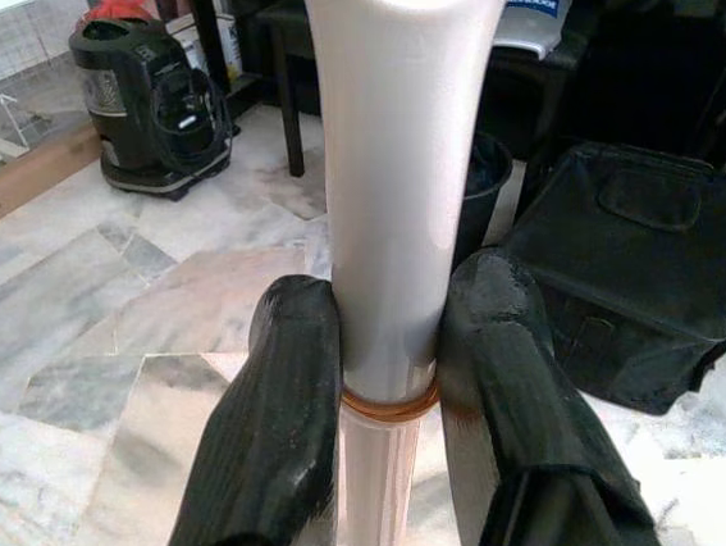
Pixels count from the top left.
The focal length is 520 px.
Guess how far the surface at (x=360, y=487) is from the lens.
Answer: 13.3 cm
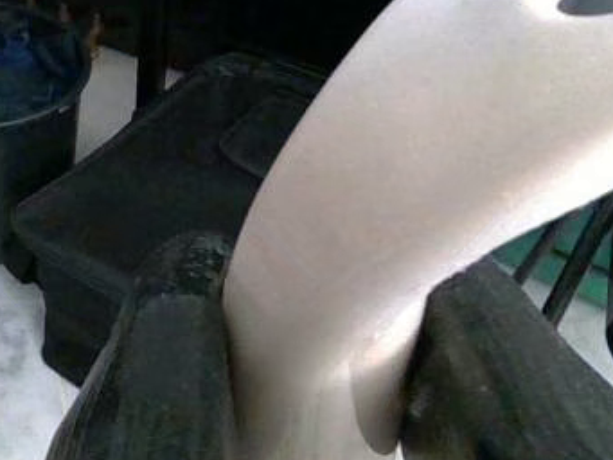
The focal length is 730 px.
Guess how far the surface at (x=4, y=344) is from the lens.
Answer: 89.0 cm
